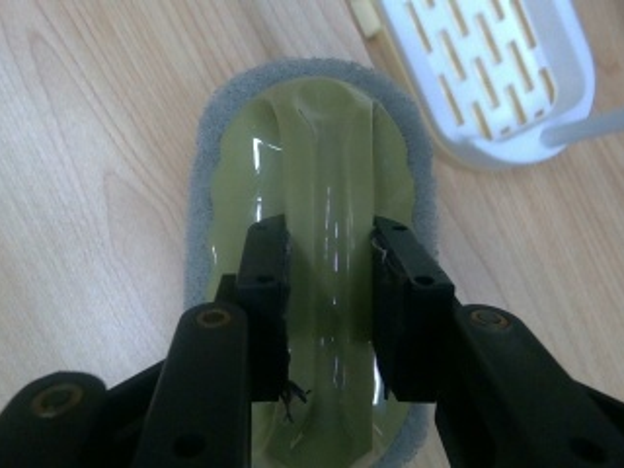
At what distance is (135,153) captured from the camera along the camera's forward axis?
16.2 centimetres

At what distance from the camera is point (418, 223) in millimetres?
134

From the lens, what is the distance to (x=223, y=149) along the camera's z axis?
11.3 cm

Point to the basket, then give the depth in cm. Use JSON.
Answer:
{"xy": [494, 67], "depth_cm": 18.0}

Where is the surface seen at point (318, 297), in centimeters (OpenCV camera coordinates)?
(0.1, 1.4, 9.4)

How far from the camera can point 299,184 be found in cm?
9.8

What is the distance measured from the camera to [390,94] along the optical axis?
0.133 m

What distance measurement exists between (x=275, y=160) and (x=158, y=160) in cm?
7.8

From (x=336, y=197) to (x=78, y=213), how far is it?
114mm

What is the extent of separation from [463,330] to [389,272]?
0.065ft

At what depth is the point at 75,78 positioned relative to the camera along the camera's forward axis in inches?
6.17

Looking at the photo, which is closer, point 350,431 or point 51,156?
point 350,431

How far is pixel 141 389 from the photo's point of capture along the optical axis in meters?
0.065

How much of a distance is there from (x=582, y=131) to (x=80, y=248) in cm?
18.8

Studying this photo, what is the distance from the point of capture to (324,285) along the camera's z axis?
94mm

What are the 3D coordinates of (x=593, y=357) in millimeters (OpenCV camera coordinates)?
(133, 59, 209)

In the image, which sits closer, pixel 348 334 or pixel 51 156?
pixel 348 334

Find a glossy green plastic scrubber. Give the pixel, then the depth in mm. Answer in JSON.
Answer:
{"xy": [330, 242], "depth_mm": 96}
